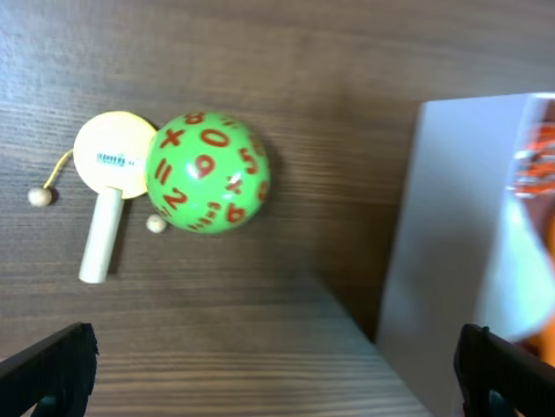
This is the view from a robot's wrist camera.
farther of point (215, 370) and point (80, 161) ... Point (215, 370).
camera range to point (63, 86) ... 21.5 centimeters.
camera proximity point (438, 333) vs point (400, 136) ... Point (438, 333).
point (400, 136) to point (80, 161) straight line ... 20.7 centimeters.
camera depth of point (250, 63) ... 23.4 centimeters.
